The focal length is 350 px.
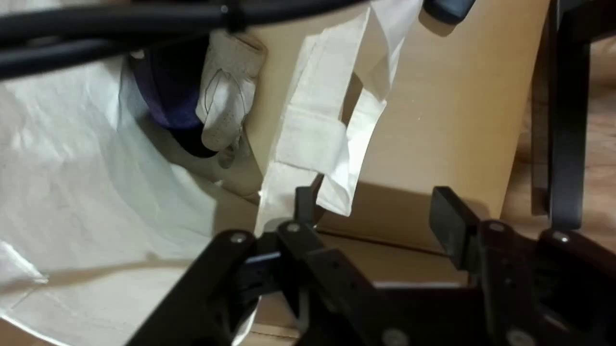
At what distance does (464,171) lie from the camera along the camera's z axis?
0.47 metres

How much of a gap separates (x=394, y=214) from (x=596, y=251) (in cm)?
36.8

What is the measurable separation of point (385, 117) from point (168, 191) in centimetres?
27.5

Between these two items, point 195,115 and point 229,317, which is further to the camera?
point 195,115

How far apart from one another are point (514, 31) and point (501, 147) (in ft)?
0.47

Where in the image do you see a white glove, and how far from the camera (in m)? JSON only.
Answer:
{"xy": [229, 91], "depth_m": 0.334}

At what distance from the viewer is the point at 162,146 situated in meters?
0.42

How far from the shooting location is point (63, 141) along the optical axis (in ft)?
0.89

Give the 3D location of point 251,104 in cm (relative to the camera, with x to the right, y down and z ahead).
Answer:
(-5.6, -6.8, 34.0)

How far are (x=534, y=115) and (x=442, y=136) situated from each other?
0.405 feet

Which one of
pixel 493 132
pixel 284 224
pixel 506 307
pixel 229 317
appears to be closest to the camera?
pixel 506 307

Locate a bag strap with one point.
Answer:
(313, 139)

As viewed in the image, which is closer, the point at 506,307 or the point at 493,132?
the point at 506,307

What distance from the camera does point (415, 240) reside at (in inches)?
19.14

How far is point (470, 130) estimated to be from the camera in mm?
458

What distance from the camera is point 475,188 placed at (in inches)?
18.47

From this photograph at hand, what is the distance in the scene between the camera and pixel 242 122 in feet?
1.17

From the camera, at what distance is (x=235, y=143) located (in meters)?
0.41

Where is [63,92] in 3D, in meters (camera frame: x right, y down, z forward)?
(-0.192, -0.064, 0.276)
